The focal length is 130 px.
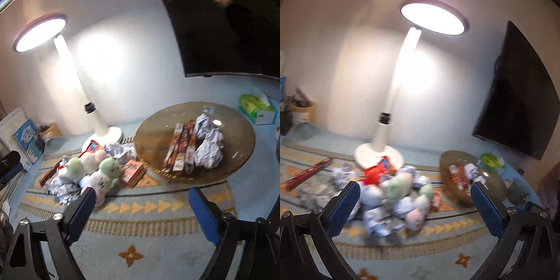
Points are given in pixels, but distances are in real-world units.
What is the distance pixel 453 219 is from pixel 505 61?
554 mm

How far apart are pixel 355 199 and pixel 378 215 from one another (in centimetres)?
13.3

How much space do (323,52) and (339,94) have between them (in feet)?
0.589

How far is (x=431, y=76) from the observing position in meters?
0.436

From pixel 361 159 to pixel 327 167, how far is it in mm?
106

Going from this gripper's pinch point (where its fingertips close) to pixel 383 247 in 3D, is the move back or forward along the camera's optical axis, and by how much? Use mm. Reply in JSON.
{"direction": "forward", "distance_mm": 49}

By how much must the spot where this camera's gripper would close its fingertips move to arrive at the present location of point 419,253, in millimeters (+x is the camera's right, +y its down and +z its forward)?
(8, 180, 58)

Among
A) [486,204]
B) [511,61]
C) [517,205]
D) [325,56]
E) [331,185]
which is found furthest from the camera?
[517,205]

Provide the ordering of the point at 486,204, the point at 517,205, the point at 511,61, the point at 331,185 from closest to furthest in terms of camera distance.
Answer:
the point at 486,204
the point at 331,185
the point at 511,61
the point at 517,205

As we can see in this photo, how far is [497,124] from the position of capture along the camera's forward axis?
0.473 metres

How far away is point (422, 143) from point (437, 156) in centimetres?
8.9

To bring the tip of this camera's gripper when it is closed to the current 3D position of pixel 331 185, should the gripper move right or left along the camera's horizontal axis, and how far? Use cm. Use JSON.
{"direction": "left", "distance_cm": 20.7}

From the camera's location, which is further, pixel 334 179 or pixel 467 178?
pixel 467 178

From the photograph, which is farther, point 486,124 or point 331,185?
point 486,124

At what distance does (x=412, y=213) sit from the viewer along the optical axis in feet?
0.738

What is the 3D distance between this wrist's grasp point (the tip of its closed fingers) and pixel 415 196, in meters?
0.231

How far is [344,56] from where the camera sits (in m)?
0.324

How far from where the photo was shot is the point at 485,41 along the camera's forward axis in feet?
1.319

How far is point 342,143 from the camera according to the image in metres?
0.411

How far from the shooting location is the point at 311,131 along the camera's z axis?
34.7 centimetres

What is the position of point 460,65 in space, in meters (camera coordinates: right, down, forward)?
(0.160, -0.290, 0.435)

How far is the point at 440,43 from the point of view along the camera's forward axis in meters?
0.379

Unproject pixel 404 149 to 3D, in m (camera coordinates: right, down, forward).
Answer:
(-0.064, 0.037, 0.531)

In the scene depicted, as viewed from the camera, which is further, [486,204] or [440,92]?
[440,92]

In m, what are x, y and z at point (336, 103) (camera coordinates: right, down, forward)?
(-0.294, -0.131, 0.394)

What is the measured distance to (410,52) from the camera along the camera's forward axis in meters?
0.309

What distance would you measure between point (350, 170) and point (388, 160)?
108 millimetres
